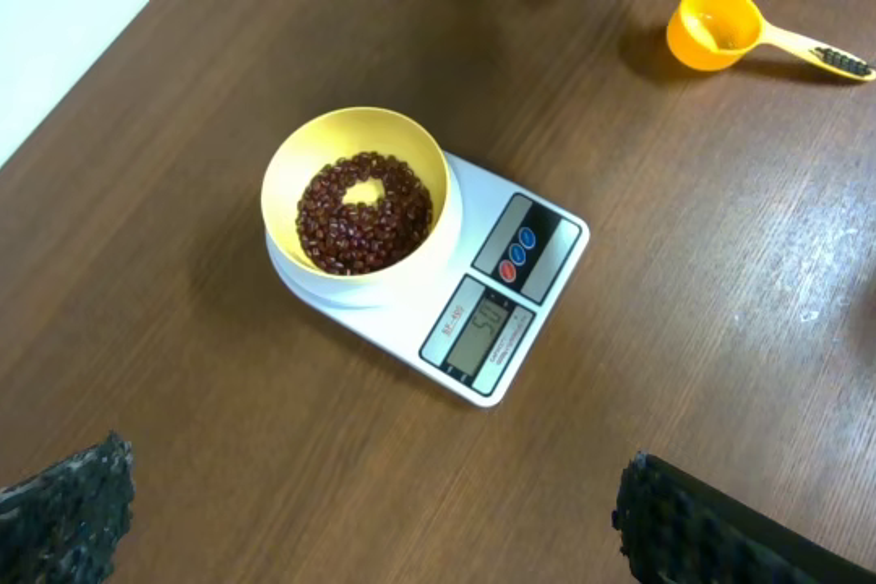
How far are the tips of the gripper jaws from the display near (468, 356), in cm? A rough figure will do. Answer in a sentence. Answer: Right now, the display near (468, 356) is 26cm from the gripper tips.
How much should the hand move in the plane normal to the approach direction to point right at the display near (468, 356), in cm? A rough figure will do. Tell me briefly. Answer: It's 6cm right and 12cm down in the gripper's frame.
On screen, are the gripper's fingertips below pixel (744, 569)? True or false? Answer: False.
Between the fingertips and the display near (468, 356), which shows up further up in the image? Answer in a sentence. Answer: The display near (468, 356) is further up in the image.
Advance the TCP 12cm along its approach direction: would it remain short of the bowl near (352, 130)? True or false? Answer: True.
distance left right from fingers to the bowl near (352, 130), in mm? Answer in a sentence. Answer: The lateral move that lines the hand up with the bowl near (352, 130) is 22mm left.
